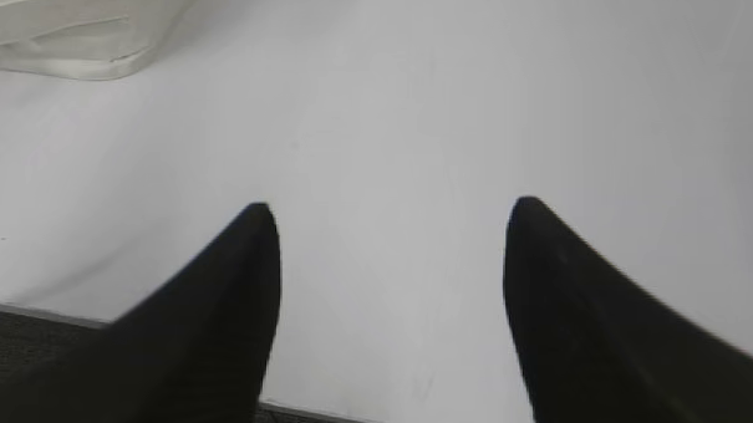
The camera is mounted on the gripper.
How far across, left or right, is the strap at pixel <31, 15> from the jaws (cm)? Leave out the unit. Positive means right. -21.5
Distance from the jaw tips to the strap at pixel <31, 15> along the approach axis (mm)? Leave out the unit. 273
